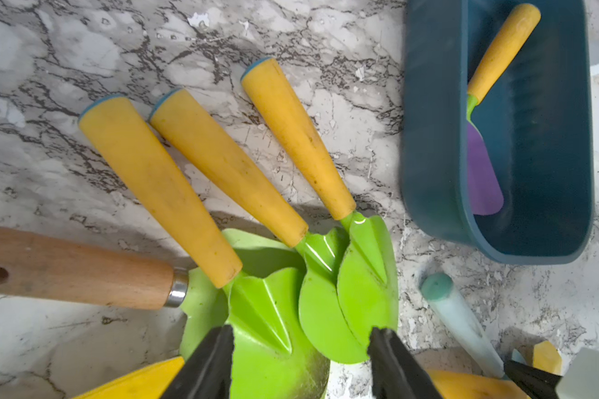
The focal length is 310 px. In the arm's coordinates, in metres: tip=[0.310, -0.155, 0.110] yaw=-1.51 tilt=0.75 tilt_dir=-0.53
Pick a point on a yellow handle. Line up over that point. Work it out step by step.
Yellow handle: pixel (264, 81)
Going straight down, the gripper lands at: (235, 292)
Offset right in the image ≈ 0.014 m
Offset up in the image ≈ 0.107 m
Image right, in the arm's axes = (cos(yaw), sin(yaw)) = (cos(-1.51), sin(-1.51)) = (0.061, -0.998)
Image up, in the arm's axes = (-sin(yaw), cos(yaw)) = (0.998, 0.061)
Move = offset right · image right + offset up · image up = 0.014 · (0.061, -0.998) + 0.107 · (0.998, 0.061) = (0.108, -0.007) m
Target = tip + move = (0.310, -0.155) + (0.108, -0.007) = (0.418, -0.162) m
Distance to move = √(0.108² + (-0.007)²) = 0.108 m
Already lined up (within 0.02 m)? 0.108 ≥ 0.02, so no
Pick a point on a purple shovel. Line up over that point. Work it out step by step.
Purple shovel: pixel (485, 193)
Going straight down, the gripper lands at: (235, 292)
Offset right in the image ≈ 0.219 m
Offset up in the image ≈ 0.053 m
Image right, in the arm's axes = (cos(yaw), sin(yaw)) = (cos(-1.51), sin(-1.51)) = (0.061, -0.998)
Image up, in the arm's axes = (-sin(yaw), cos(yaw)) = (0.998, 0.061)
Move = offset right · image right + offset up · image up = 0.219 · (0.061, -0.998) + 0.053 · (0.998, 0.061) = (0.066, -0.215) m
Target = tip + move = (0.310, -0.155) + (0.066, -0.215) = (0.376, -0.370) m
Distance to move = √(0.066² + (-0.215)²) = 0.225 m
Already lined up (within 0.02 m)? 0.225 ≥ 0.02, so no
